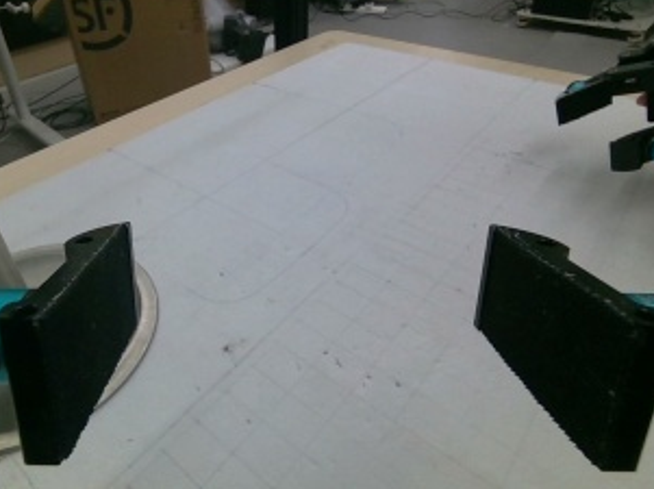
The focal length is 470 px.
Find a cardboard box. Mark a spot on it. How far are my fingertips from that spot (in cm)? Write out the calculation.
Where the fingertips would meet: at (301, 259), depth ≈ 11.4 cm
Cardboard box: at (133, 5), depth ≈ 175.8 cm
Forward = object depth − fingertip depth = 175.8 − 11.4 = 164.4 cm
Right of the fingertips ≈ -48.7 cm
Down from the fingertips ≈ -84.2 cm
Straight-line distance = √(forward² + right² + down²) = √(164.4² + (-48.7)² + (-84.2)²) = 191.0 cm
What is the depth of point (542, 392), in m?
0.081
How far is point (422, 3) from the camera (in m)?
3.444
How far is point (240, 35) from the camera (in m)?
2.404
